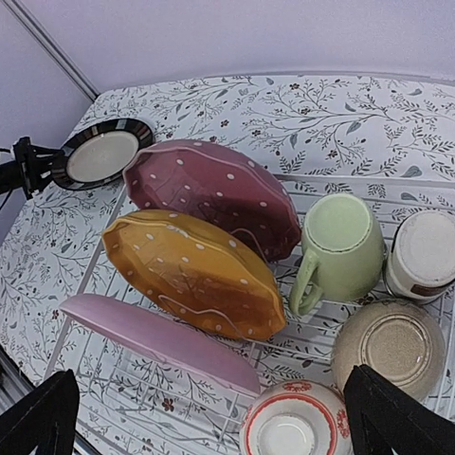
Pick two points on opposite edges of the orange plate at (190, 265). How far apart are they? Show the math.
True size ≈ 17.1 cm
Edge pixels: (113, 223), (284, 321)
Size in the image = √((284 − 113)² + (321 − 223)²) = 197 px
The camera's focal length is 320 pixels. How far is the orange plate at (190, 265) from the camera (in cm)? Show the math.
Distance from the camera = focal length × true size ÷ size in the image = 320 × 17.1 ÷ 197 = 27.8 cm
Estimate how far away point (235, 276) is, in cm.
27.7
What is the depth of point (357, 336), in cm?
23.6
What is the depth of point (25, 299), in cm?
57.1
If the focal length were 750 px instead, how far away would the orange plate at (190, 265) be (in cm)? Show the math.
Distance from the camera = focal length × true size ÷ size in the image = 750 × 17.1 ÷ 197 = 65.1 cm
